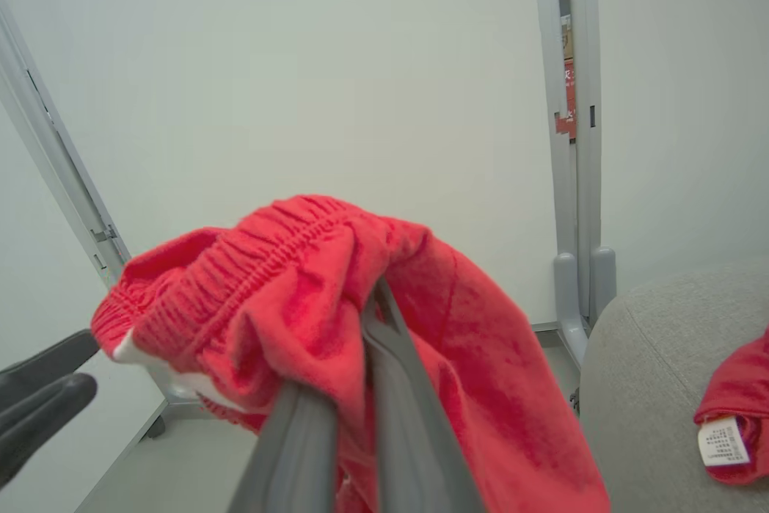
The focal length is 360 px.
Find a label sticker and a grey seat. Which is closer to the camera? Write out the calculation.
Label sticker: pixel (723, 451), depth ≈ 21.6 cm
Grey seat: pixel (671, 328), depth ≈ 32.5 cm
Comparison: 21.6 < 32.5
Answer: label sticker
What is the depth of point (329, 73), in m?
0.636
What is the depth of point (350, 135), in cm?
67.4
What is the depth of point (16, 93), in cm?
68.2
